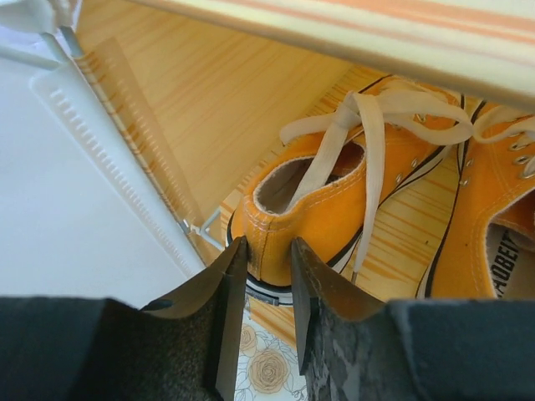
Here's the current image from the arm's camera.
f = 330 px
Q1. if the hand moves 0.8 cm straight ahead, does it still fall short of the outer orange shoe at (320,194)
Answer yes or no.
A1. Yes

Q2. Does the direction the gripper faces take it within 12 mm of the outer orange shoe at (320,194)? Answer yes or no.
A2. No

